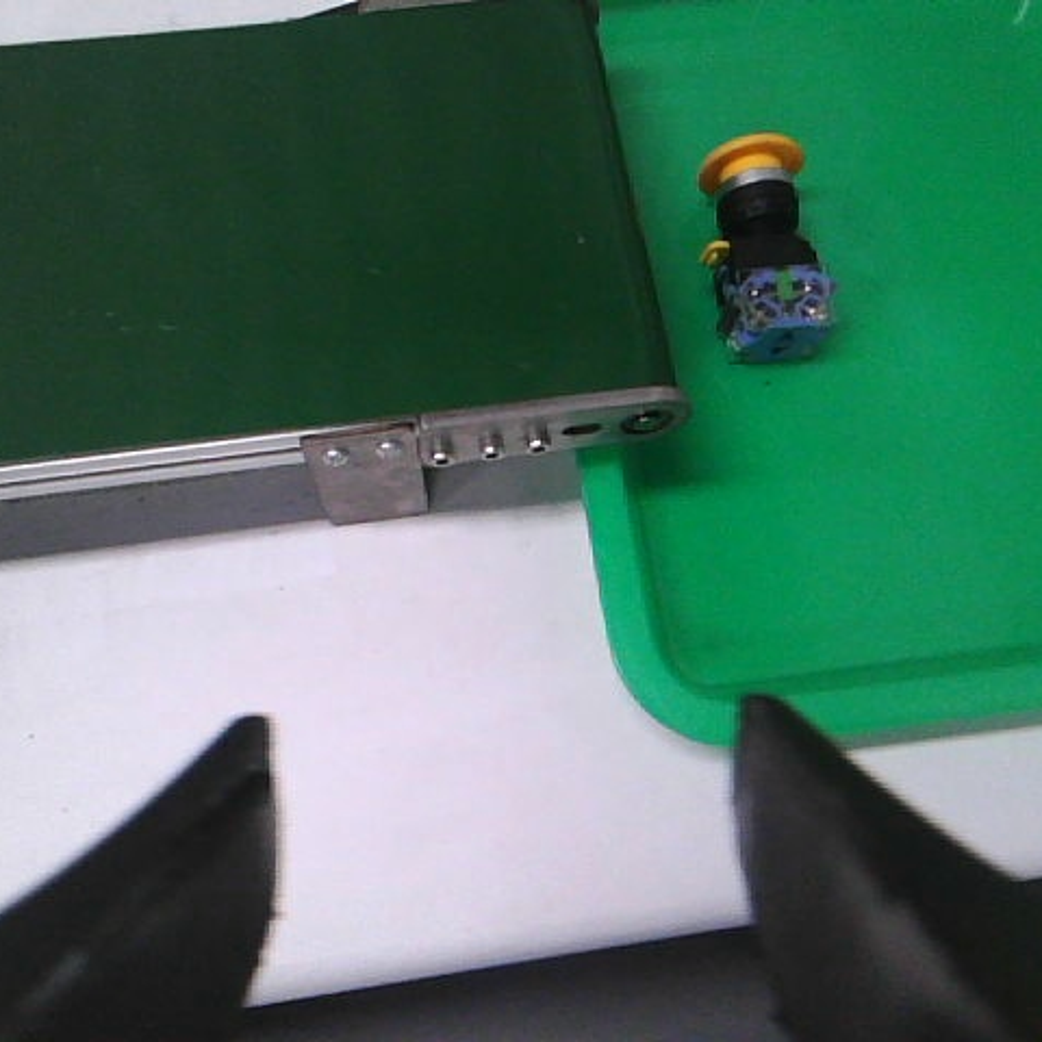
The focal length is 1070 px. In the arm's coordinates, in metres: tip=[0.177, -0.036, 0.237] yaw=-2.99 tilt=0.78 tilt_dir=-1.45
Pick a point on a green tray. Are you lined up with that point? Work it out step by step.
Green tray: at (928, 526)
Spot straight below the gripper: (507, 907)
Gap right in the image ≈ 0.147 m
Gap up in the image ≈ 0.120 m
Image right, in the arm's axes = (cos(yaw), sin(yaw)) = (cos(-2.99), sin(-2.99)) = (-0.989, -0.151)
Image up, in the arm's axes = (-sin(yaw), cos(yaw)) = (0.151, -0.989)
Move = gap right · image right + gap up · image up = 0.147 · (-0.989, -0.151) + 0.120 · (0.151, -0.989) = (-0.127, -0.141) m
Goal = tip + move = (0.177, -0.036) + (-0.127, -0.141) = (0.050, -0.177) m
Distance to move = √((-0.127)² + (-0.141)²) = 0.190 m
Lined up (within 0.02 m)? 0.190 ≥ 0.02, so no
